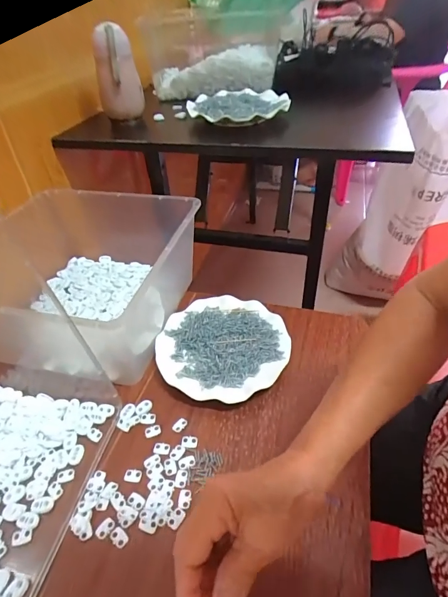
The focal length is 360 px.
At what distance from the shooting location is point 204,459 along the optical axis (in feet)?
1.352

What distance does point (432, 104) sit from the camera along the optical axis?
1155 mm

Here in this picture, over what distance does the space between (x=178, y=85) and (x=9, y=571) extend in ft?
2.851

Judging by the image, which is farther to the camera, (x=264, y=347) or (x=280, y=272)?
(x=280, y=272)

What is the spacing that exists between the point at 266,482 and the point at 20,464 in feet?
1.024

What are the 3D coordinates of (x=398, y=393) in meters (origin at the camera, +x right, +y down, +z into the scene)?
(0.142, 0.077, 0.295)

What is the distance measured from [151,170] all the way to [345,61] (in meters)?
0.547

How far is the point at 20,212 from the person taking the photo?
0.670m

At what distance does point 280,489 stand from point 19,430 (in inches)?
13.37

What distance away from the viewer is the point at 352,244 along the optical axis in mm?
1387

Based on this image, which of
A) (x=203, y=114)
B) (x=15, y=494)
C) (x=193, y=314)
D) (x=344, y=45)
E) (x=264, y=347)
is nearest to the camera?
(x=15, y=494)

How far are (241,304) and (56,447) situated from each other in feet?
1.026

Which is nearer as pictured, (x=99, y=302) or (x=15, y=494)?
(x=15, y=494)

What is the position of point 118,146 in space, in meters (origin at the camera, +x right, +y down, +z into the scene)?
(-0.182, -0.262, 0.628)

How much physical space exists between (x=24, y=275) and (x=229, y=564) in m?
0.676

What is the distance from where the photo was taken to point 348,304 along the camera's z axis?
1355 millimetres

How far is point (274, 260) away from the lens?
3.560 ft

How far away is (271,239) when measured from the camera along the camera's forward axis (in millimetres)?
805

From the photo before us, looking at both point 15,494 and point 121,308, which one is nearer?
point 15,494

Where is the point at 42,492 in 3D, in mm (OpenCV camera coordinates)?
(-193, 206, 386)

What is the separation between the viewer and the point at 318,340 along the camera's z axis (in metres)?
0.544

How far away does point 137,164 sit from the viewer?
0.664 meters

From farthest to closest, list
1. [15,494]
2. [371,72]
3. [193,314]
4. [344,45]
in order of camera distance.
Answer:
[371,72]
[344,45]
[193,314]
[15,494]
